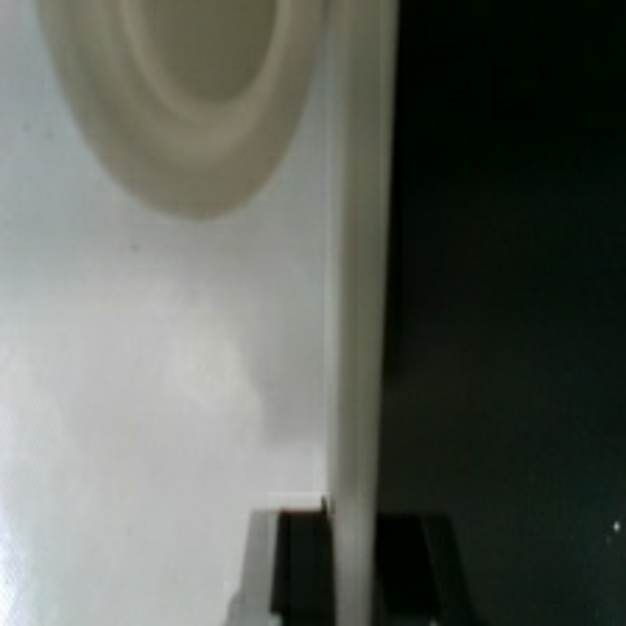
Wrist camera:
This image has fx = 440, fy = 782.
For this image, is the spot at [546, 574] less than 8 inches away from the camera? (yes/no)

yes

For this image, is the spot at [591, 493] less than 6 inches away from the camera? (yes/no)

yes

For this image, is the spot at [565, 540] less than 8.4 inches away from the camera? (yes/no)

yes

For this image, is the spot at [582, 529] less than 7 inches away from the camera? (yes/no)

yes

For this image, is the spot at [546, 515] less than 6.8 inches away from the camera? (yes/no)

yes

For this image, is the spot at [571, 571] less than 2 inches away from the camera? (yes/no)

no

